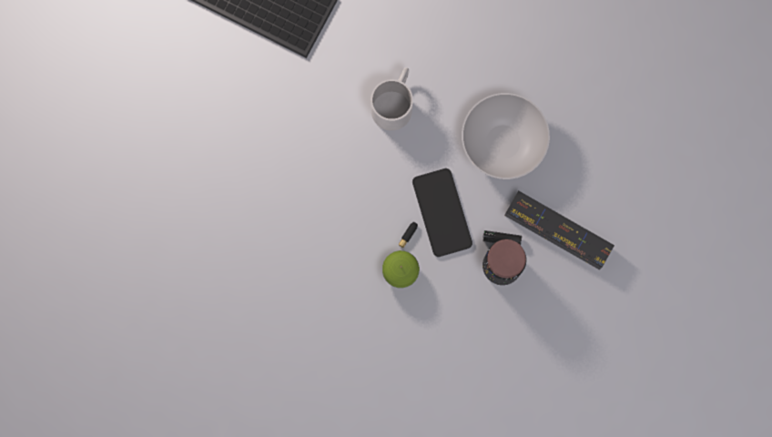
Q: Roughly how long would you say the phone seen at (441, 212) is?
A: 0.5 feet or so.
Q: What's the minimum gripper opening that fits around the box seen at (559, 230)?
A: Somewhere near 0.2 feet.
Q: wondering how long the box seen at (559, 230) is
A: It measures roughly 0.7 feet.
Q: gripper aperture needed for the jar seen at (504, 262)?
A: The jar seen at (504, 262): about 0.2 feet.
